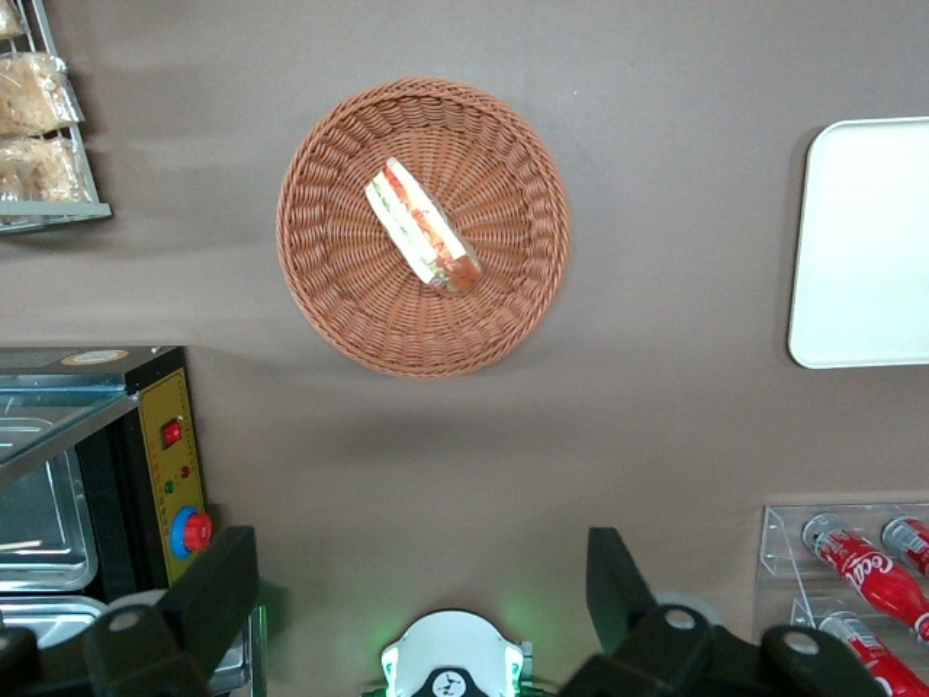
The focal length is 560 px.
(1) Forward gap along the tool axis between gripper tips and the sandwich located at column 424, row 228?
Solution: 37.2 centimeters
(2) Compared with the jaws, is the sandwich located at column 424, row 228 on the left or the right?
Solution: left
